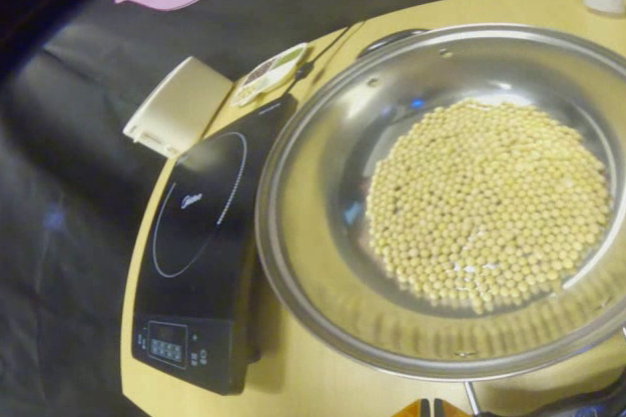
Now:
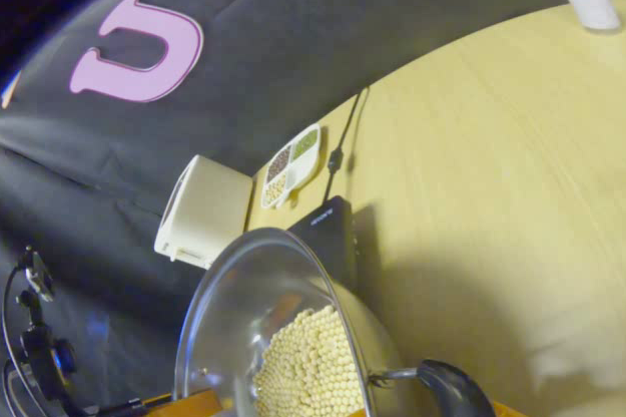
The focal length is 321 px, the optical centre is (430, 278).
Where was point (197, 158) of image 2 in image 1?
[190, 59]
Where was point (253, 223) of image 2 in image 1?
[220, 118]
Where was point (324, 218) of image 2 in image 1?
[270, 109]
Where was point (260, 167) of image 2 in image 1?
[244, 74]
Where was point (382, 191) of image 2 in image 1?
hidden
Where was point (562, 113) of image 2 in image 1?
hidden
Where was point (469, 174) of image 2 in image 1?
hidden
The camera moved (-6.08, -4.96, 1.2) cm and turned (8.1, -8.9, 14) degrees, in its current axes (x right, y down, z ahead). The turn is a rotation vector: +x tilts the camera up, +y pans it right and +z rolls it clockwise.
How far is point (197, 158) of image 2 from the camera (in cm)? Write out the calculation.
Match in image 1: (190, 59)
Lens distortion: too large to triangulate
Estimated depth ≈ 45.7 cm
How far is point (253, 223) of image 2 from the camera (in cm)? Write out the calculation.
Match in image 1: (220, 118)
Lens distortion: too large to triangulate
Estimated depth ≈ 53.7 cm
